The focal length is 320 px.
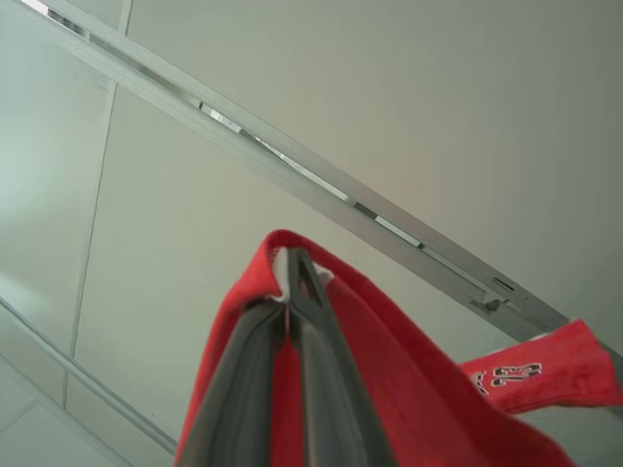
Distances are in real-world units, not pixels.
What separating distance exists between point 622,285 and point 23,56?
0.980 m

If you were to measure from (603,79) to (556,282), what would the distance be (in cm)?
23.4

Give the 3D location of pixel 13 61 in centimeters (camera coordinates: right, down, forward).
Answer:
(-55.1, -32.0, 51.2)

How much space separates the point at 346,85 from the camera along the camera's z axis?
404 mm

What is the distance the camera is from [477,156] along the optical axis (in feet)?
1.245

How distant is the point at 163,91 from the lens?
0.468 m

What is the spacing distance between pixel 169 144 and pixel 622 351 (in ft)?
2.308

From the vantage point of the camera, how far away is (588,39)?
0.307 m

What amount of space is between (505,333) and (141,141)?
0.626 meters

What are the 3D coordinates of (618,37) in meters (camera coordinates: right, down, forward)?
(0.280, -0.179, 0.300)

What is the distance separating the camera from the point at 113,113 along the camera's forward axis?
0.496m

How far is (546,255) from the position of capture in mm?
410

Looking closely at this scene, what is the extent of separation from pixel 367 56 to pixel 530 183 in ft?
0.774

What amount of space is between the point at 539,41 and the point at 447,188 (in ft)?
0.549

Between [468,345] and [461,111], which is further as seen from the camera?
[468,345]

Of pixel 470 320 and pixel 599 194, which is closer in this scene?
pixel 599 194

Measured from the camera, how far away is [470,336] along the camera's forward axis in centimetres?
48.5

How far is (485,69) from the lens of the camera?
338 millimetres

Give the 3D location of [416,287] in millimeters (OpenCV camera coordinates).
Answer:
(154, 78, 487)

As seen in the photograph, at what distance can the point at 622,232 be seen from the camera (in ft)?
1.233
